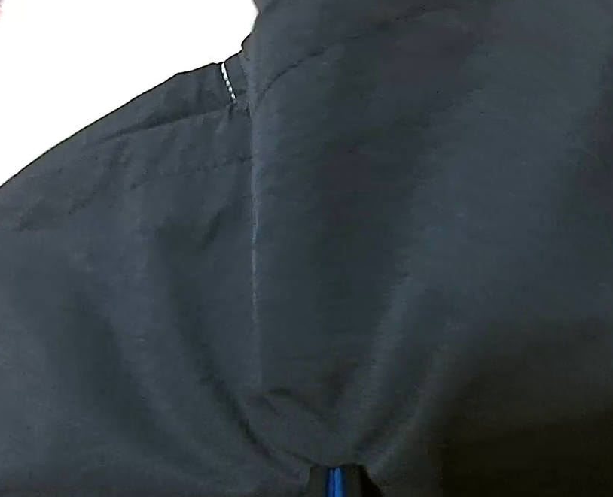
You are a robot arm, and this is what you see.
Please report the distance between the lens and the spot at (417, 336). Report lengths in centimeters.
About 12.8 cm
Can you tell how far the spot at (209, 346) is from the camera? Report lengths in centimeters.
About 16.3 cm
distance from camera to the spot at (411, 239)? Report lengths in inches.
About 5.6 in
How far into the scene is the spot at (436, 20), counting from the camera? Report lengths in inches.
About 5.9 in
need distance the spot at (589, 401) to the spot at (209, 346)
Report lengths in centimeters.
About 12.8 cm
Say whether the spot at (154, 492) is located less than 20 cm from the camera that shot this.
Yes
